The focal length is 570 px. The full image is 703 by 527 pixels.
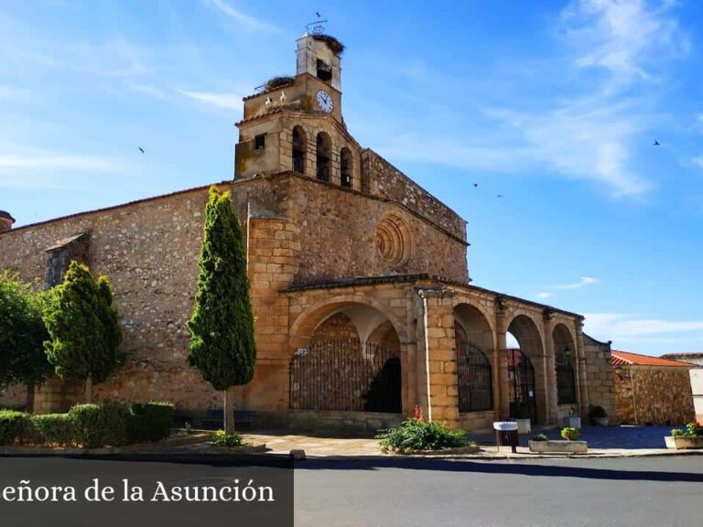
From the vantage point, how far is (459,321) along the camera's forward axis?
17690mm

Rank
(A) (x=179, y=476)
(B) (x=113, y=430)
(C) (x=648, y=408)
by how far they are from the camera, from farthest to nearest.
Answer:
(C) (x=648, y=408)
(B) (x=113, y=430)
(A) (x=179, y=476)

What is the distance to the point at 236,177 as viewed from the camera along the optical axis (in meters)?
19.5

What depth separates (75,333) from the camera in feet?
50.8

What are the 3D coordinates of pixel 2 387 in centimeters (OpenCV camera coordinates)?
(-1101, 391, 1745)

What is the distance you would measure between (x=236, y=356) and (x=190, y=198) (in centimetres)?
749

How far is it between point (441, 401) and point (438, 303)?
233cm

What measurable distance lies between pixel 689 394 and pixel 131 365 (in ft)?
77.7

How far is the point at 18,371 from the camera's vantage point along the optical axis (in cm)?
1663

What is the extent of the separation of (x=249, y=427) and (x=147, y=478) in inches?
271

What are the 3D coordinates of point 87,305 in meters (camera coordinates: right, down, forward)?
(-7.42, 1.17, 15.68)

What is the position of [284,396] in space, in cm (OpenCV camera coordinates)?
(-188, 371, 1581)

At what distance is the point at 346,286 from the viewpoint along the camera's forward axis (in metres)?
15.6

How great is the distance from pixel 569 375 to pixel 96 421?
16.2 metres

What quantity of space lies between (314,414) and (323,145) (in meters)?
10.1

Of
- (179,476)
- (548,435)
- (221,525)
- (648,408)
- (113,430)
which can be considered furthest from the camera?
(648,408)

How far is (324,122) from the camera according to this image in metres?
20.5

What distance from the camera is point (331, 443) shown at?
1300 cm

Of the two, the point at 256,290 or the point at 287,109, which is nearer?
the point at 256,290

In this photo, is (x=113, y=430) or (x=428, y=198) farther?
(x=428, y=198)

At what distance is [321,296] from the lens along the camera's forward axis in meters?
15.9

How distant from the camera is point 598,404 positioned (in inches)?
851

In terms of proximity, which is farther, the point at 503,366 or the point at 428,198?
the point at 428,198
